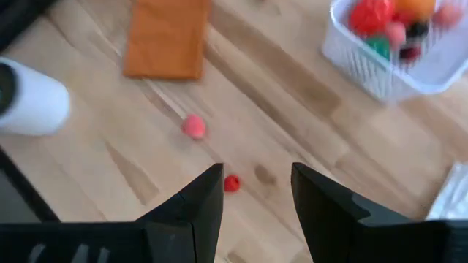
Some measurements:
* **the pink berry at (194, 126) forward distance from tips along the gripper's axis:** 205 millimeters.
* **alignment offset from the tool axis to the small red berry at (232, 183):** 20 millimeters to the left, then 115 millimeters down.
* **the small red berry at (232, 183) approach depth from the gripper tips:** 170 millimeters.
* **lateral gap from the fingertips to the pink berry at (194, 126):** 70 millimeters to the left.
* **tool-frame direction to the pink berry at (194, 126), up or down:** Down.
